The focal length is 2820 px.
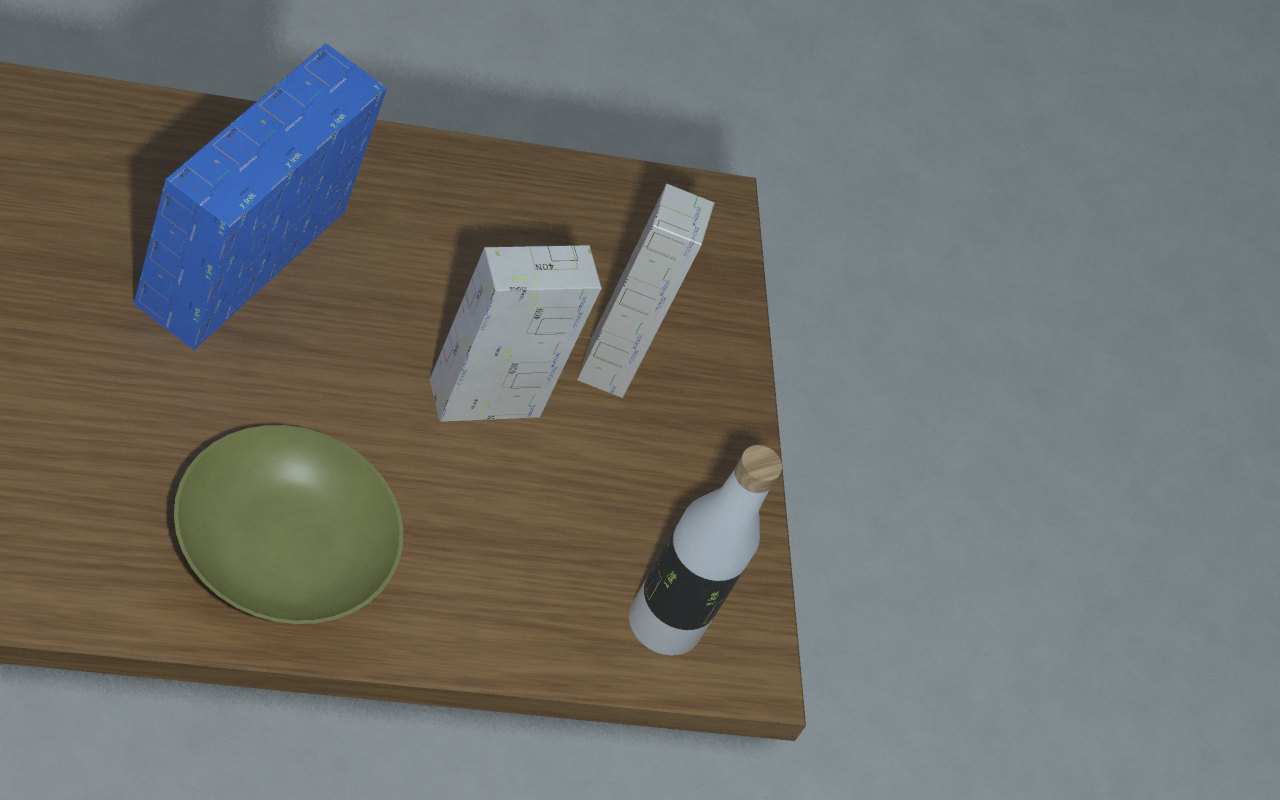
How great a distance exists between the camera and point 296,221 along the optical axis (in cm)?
221.0

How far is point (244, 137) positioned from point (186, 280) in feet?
0.390

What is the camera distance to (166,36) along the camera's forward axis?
3333mm

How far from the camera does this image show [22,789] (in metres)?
2.749

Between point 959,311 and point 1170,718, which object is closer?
point 1170,718

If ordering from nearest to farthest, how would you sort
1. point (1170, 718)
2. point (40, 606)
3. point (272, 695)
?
1. point (40, 606)
2. point (272, 695)
3. point (1170, 718)

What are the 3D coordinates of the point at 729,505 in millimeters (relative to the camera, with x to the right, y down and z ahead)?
(64, 76, 2028)

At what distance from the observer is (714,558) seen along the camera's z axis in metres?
2.056

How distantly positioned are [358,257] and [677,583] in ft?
1.352

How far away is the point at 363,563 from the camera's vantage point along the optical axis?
6.948 feet

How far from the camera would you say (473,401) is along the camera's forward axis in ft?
7.258

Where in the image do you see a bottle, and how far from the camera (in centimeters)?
(704, 557), 205.7 centimeters

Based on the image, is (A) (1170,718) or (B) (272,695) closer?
(B) (272,695)

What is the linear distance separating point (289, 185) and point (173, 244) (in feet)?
0.321

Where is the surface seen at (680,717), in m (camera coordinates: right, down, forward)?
(0.031, 0.242, 2.150)

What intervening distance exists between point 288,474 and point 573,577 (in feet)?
0.767

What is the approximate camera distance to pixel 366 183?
2.340 m

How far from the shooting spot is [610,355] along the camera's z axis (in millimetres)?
2254
